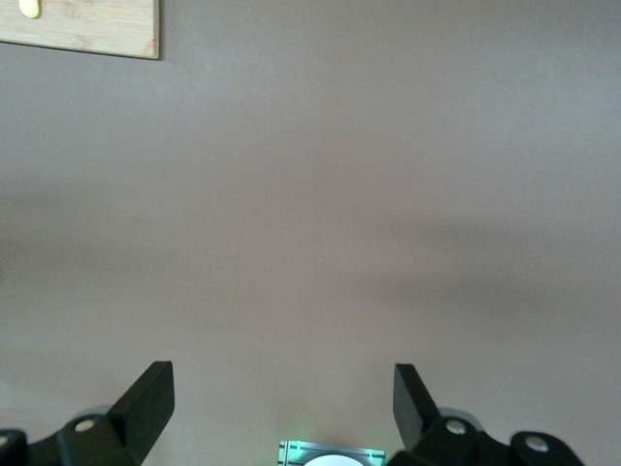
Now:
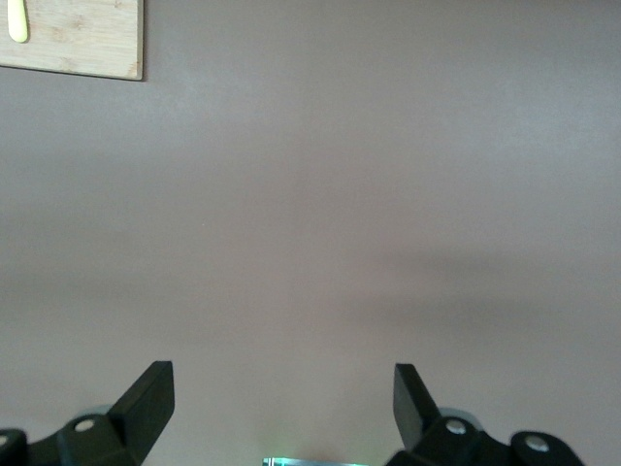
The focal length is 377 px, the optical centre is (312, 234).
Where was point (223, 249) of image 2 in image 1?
[242, 235]
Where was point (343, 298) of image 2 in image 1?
[362, 287]
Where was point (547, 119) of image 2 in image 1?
[588, 104]
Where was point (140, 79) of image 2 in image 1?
[156, 57]
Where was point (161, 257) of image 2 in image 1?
[179, 243]
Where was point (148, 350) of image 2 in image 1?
[166, 333]
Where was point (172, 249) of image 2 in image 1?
[190, 235]
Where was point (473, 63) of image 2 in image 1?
[511, 43]
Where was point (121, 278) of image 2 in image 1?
[139, 262]
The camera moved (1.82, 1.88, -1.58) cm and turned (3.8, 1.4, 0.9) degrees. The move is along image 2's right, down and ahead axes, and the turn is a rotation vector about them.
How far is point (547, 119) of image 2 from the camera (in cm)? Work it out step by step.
In image 1: (588, 104)
Lens distortion: small
With the camera's turn undone = (588, 104) rotated by (-3.8, -1.4, -0.9) degrees = (567, 129)
Parallax in x = 567 - 547 = 20 px
Pixels from centre = 567 - 312 = 255 px
Depth = (focal length * move right - pixels from centre * move ahead) / parallax = (377 * 1.82 - 255 * (-1.58)) / 20 = (686.14 - (-402.9)) / 20 = 1089.04 / 20 = 54.5 cm
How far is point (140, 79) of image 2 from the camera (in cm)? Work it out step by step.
In image 1: (156, 57)
Lens distortion: small
With the camera's turn undone = (156, 57) rotated by (-3.8, -1.4, -0.9) degrees = (147, 87)
Parallax in y = 87 - 79 = 8 px, too small to triangulate
Depth: about 52.9 cm
